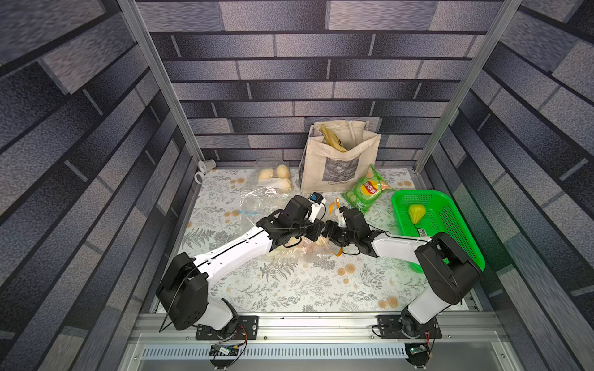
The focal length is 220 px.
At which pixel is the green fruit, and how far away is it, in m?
(416, 211), 0.988 m
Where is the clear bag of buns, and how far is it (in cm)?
(274, 175), 113.9 cm
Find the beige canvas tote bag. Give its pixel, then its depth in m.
(336, 155), 0.902 m
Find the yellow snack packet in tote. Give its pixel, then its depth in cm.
(330, 138), 97.4 cm
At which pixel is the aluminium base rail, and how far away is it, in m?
(467, 342), 0.770 m
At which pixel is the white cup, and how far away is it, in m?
(204, 165), 1.169 m
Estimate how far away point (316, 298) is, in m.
0.820
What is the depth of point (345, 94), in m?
0.966
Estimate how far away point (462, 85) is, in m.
0.894
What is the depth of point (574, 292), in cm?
55.5
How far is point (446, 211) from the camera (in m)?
0.987
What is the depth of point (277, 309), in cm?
79.6
